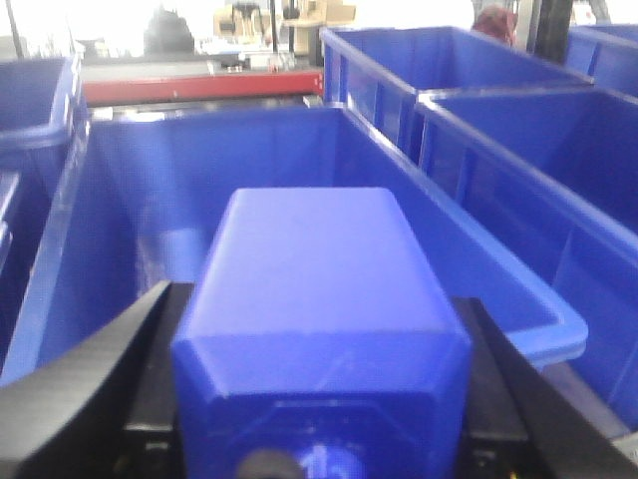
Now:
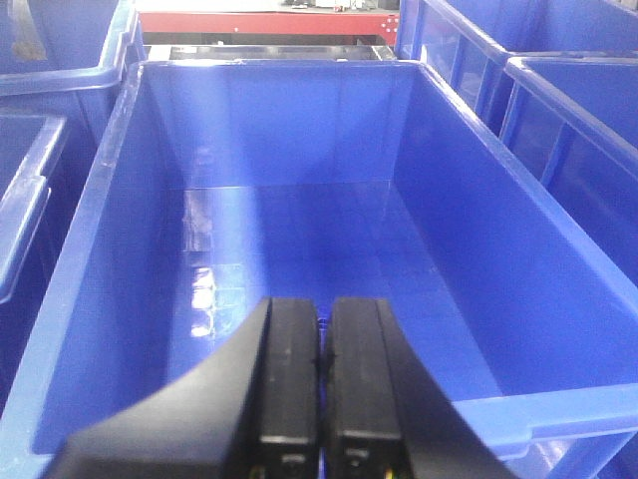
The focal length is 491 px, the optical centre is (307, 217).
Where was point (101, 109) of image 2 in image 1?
[52, 164]
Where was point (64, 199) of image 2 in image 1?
[23, 245]
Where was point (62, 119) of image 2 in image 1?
[16, 173]
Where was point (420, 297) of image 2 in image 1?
hidden
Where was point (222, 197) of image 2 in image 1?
[173, 240]
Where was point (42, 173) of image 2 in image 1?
[3, 219]
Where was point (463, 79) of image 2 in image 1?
[384, 119]
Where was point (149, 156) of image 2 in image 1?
[100, 204]
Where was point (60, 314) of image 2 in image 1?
[33, 332]
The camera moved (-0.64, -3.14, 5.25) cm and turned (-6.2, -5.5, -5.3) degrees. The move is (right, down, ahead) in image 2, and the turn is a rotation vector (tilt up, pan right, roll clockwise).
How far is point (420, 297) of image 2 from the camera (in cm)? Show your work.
Same point in image 1: hidden, so can't triangulate
Estimated depth: about 52.0 cm
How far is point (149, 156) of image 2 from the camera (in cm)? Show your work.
Same point in image 1: (100, 204)
Lens distortion: small
Without the rotation = (100, 204) rotated by (6.2, 5.5, 5.3) degrees = (156, 135)
Disparity in y = 135 - 156 = -21 px
Pixels from centre = 135 - 217 = -82 px
Depth = (focal length * move down - pixels from centre * move ahead) / disparity = (491 * (-3.14) - (-82) * 5.25) / (-21) = (-1541.74 - (-430.5)) / (-21) = -1111.24 / (-21) = 52.9 cm
